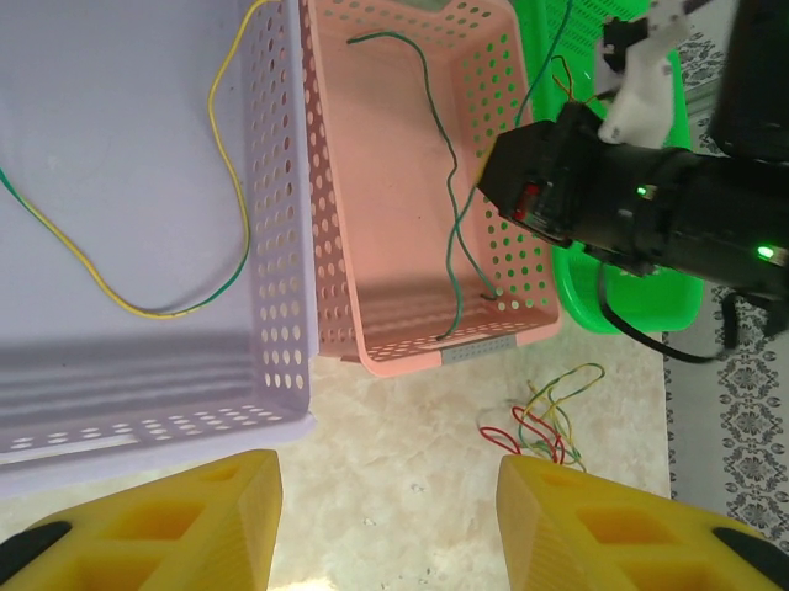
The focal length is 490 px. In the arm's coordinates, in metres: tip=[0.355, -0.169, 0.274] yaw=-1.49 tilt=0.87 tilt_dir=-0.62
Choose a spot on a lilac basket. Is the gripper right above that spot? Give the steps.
Lilac basket: pixel (111, 393)
Spot straight below the gripper: (137, 409)
Gap right in the picture: about -0.014 m
Gap up in the picture: about 0.010 m
Picture right, in the arm's axes = (cos(yaw), sin(yaw)) = (cos(-1.49), sin(-1.49)) = (0.081, -0.997)
Picture up, in the arm's axes = (-sin(yaw), cos(yaw)) = (0.997, 0.081)
Move = gap right * picture right + gap up * picture up = -0.014 * (0.081, -0.997) + 0.010 * (0.997, 0.081) = (0.009, 0.015) m
Goal = tip + move = (0.355, -0.169) + (0.009, 0.015) = (0.364, -0.154) m
Distance to move = sqrt(0.009^2 + 0.015^2) = 0.017 m
Lined up (within 0.02 m)? 0.017 < 0.02, so yes
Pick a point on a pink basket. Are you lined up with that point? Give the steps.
Pink basket: pixel (379, 156)
Spot straight below the gripper: (137, 409)
Gap right in the picture: about 0.172 m
Gap up in the picture: about 0.211 m
Picture right, in the arm's axes = (cos(yaw), sin(yaw)) = (cos(-1.49), sin(-1.49)) = (0.081, -0.997)
Picture up, in the arm's axes = (-sin(yaw), cos(yaw)) = (0.997, 0.081)
Move = gap right * picture right + gap up * picture up = 0.172 * (0.081, -0.997) + 0.211 * (0.997, 0.081) = (0.224, -0.154) m
Goal = tip + move = (0.355, -0.169) + (0.224, -0.154) = (0.579, -0.323) m
Distance to move = sqrt(0.224^2 + (-0.154)^2) = 0.272 m
Lined up (within 0.02 m)? 0.272 >= 0.02, so no
